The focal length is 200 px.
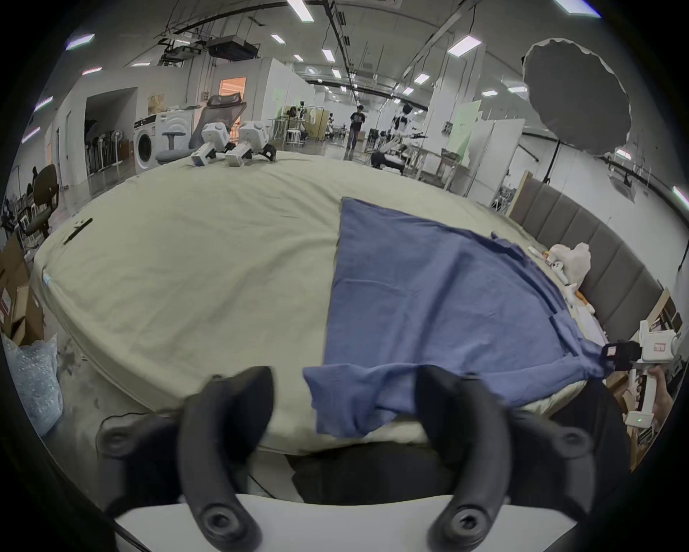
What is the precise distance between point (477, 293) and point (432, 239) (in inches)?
5.92

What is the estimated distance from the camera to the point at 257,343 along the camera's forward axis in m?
0.15

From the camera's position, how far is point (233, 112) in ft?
4.21

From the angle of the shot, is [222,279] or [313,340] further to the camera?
[222,279]

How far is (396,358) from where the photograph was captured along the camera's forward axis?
169 mm

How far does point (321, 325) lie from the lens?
0.18 m

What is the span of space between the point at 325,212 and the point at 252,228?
146 millimetres

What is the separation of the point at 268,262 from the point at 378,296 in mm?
136

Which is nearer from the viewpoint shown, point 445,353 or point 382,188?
point 445,353

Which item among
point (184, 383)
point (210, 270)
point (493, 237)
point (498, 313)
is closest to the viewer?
point (184, 383)

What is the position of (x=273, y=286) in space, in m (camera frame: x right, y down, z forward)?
(-0.075, 0.011, 0.207)

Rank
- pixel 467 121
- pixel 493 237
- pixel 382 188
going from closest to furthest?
1. pixel 493 237
2. pixel 382 188
3. pixel 467 121

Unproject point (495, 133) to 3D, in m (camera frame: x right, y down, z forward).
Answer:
(2.417, -2.295, 2.140)

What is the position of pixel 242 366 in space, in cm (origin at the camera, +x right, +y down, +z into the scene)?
(-8.1, 7.0, 13.7)

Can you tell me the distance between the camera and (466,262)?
343 millimetres

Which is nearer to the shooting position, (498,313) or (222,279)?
(222,279)

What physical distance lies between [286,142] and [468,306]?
5799 millimetres

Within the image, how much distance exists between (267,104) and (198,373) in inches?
285.15

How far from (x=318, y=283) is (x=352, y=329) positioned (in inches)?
2.72

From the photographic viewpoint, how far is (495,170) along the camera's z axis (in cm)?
219.1

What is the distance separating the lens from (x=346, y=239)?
30.3 cm

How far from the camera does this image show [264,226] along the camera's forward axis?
29.8 cm

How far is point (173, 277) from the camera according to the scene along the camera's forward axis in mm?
181
